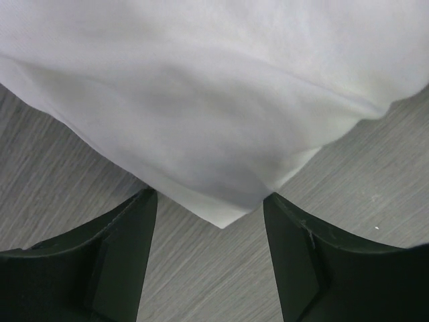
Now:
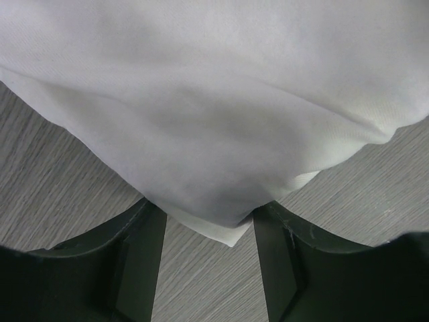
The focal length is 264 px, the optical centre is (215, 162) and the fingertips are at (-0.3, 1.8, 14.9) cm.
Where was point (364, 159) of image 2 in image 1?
[351, 143]
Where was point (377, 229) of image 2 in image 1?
[365, 214]
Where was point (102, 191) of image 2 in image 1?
[83, 179]
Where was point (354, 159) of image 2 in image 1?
[342, 142]
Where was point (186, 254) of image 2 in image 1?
[173, 243]
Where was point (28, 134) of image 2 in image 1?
[2, 119]
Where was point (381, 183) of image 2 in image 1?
[369, 168]
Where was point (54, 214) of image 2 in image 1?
[34, 203]
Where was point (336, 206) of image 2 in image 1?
[324, 191]
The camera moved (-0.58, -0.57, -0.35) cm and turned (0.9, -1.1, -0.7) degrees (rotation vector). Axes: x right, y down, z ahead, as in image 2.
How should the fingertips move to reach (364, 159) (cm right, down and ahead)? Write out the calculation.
Same point in image 1: (351, 143)
Lens distortion: small
With the camera's turn undone = (351, 143) rotated by (-0.9, 1.1, 0.7) degrees = (358, 149)
Shift in y = 149 - 159 = -10 px
Pixels from centre = 149 - 162 = -13 px
Depth = (focal length * move down - pixels from centre * move ahead) / shift = (264 * (-0.57) - (-13) * (-0.35)) / (-10) = (-150.48 - 4.55) / (-10) = -155.03 / (-10) = 15.5 cm
Right of the camera: about 8.9 cm
Down from the camera: about -0.2 cm
From the fingertips = (right, down, depth) - fingertips = (8.9, -0.2, 15.5) - (-0.3, 1.8, 14.9) = (9.2, -2.0, 0.6) cm
Is that point where the fingertips would close? no
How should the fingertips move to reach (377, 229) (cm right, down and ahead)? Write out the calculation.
Same point in image 1: (365, 214)
Lens distortion: small
With the camera's turn undone = (365, 214) rotated by (-0.9, 1.1, 0.7) degrees = (372, 221)
Shift in y = 221 - 229 = -8 px, too small to triangulate
Estimated depth: about 17.6 cm
Right of the camera = (x - centre x) * depth / focal length = (377 - 215) * 17.6 / 264 = 10.8 cm
Down from the camera = (y - centre y) * depth / focal length = (229 - 162) * 17.6 / 264 = 4.5 cm
From the fingertips = (right, down, depth) - fingertips = (10.8, 4.5, 17.6) - (-0.3, 1.8, 14.9) = (11.1, 2.7, 2.7) cm
Is that point where the fingertips would close? no
